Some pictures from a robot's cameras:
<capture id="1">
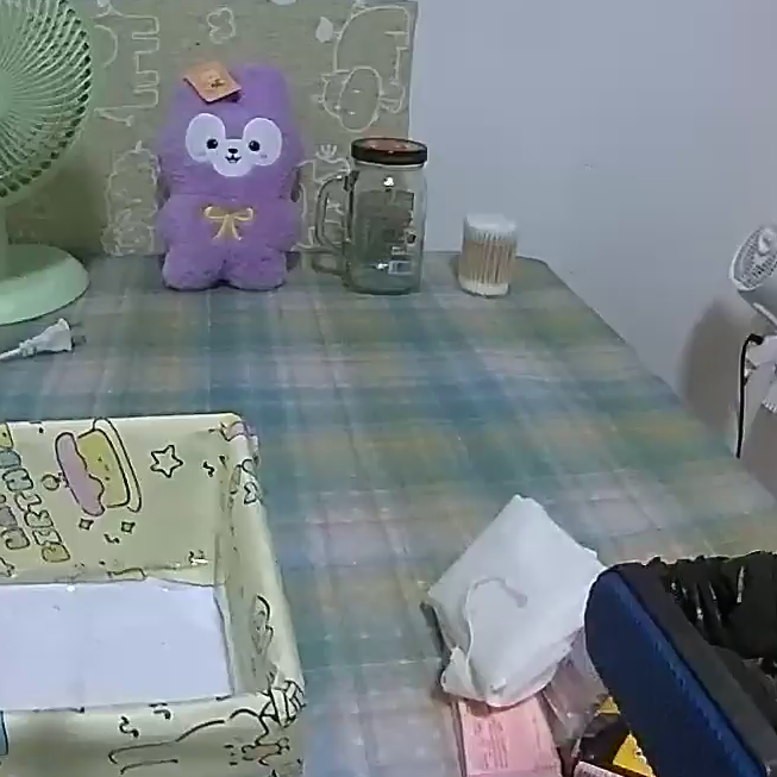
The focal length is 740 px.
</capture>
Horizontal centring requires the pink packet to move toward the left.
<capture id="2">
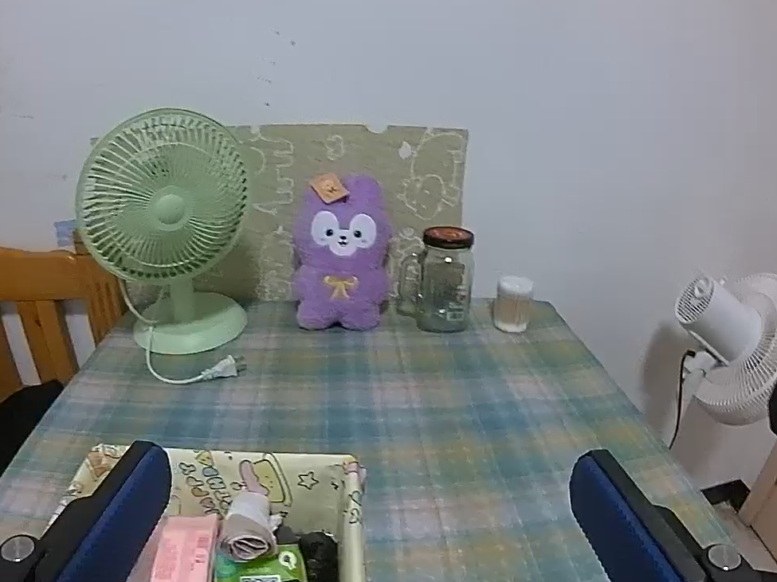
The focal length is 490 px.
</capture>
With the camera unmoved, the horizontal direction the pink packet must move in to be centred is right.
